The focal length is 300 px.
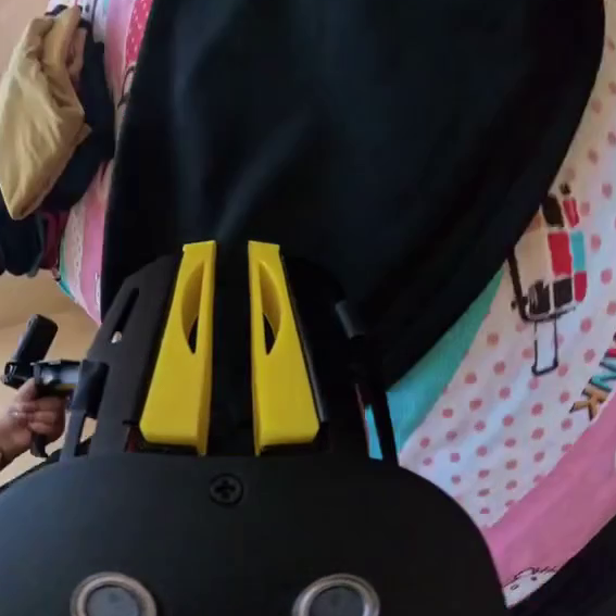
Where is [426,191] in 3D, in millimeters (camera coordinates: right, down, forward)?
(68, -60, 158)

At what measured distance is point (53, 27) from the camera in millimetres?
196

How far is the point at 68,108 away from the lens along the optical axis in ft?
0.729

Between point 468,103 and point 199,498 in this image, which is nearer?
point 199,498

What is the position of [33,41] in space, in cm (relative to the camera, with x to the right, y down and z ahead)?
(-34.4, -34.9, 17.9)

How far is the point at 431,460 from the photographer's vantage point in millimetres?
207

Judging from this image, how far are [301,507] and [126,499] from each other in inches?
1.23

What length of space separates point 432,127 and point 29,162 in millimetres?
456

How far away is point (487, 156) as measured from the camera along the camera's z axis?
0.454 feet

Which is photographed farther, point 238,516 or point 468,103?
point 468,103

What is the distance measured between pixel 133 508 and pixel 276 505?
0.083 ft

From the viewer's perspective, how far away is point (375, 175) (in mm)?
169

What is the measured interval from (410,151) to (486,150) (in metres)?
0.043

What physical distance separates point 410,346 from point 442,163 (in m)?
0.109

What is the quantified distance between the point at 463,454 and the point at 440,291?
0.382 feet

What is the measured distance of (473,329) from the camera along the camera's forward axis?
177mm

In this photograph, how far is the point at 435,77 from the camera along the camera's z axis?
13.2 centimetres

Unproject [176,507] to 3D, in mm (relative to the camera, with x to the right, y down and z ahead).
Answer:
(-20, 37, 45)

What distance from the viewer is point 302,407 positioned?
72 millimetres

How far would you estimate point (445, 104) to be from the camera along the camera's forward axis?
0.137 meters
